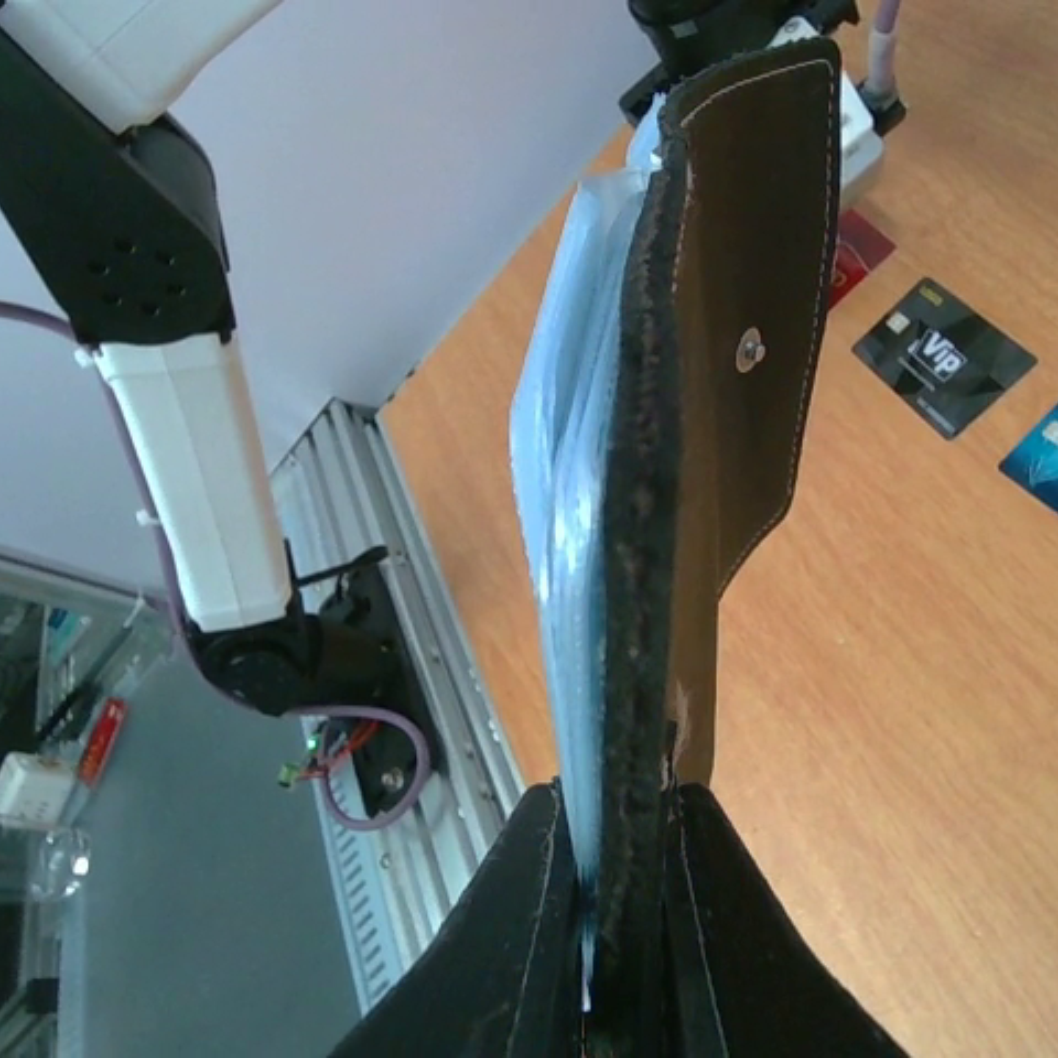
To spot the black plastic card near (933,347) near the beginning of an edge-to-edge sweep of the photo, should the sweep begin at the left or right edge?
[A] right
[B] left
A
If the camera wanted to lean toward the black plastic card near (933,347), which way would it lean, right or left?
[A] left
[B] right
B
